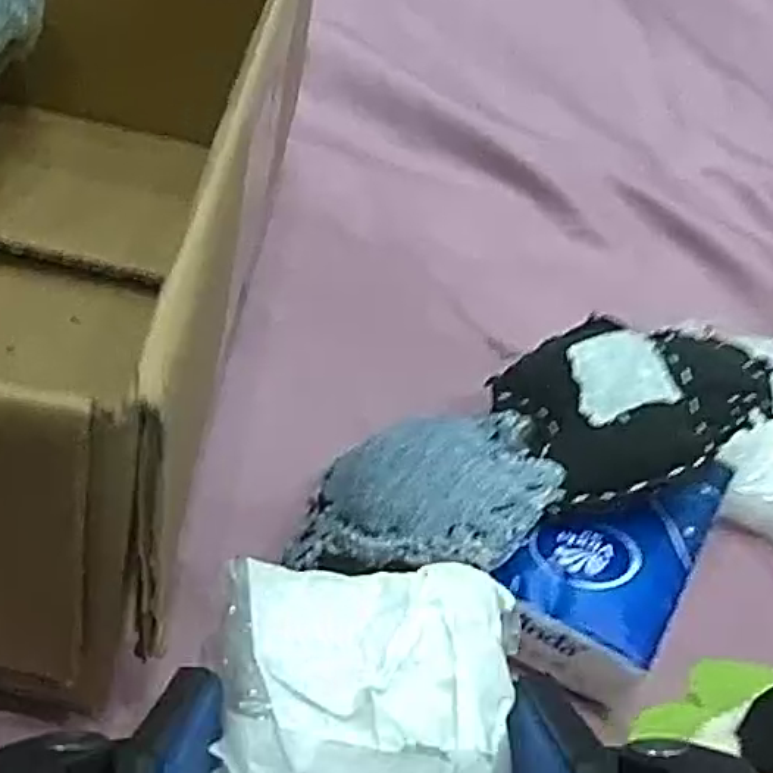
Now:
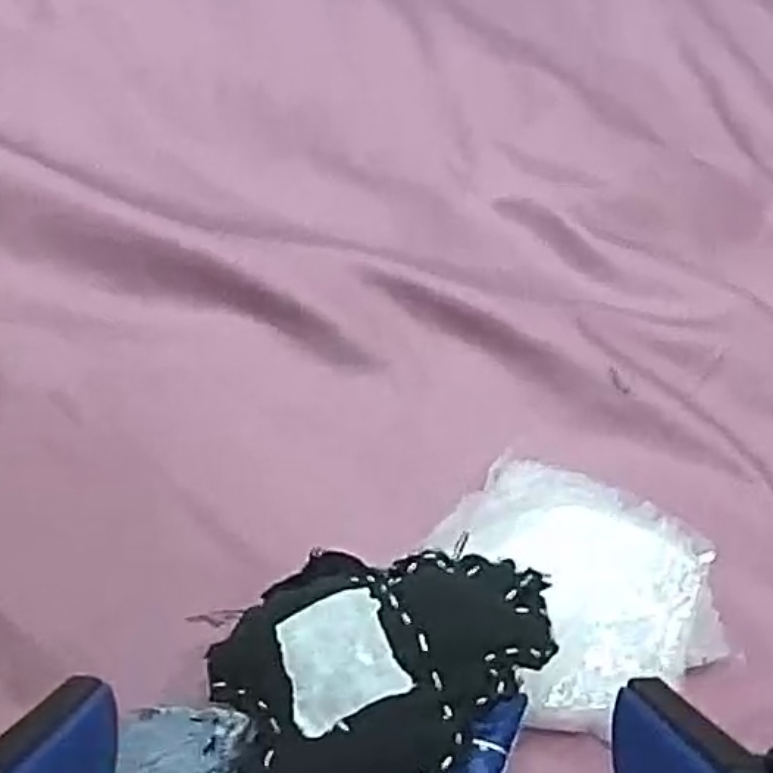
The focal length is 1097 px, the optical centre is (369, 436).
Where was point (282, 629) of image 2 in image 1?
[573, 350]
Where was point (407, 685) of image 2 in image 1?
[675, 396]
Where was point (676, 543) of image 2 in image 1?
out of view
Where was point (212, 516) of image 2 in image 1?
[474, 313]
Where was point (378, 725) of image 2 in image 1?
[647, 424]
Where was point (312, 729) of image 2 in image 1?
[596, 418]
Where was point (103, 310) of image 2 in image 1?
[391, 153]
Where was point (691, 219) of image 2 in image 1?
out of view
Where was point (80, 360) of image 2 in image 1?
[370, 182]
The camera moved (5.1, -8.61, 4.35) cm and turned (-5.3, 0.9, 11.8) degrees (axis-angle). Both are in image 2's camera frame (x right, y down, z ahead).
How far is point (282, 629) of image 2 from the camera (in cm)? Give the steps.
Same point in image 1: (573, 350)
Lens distortion: small
Corrected for the turn = (573, 350) rotated by (5.3, -0.9, -11.8) degrees = (525, 209)
Disparity in y = 209 - 629 = -420 px
Pixels from centre = 209 - 436 = -227 px
Depth = (focal length * move down - pixels from centre * move ahead) / disparity = (1097 * (-8.61) - (-227) * 4.35) / (-420) = (-9445.17 - (-987.45)) / (-420) = -8457.72 / (-420) = 20.1 cm
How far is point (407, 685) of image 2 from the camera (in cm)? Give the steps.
Same point in image 1: (675, 396)
Lens distortion: too large to triangulate
Estimated depth: about 18.8 cm
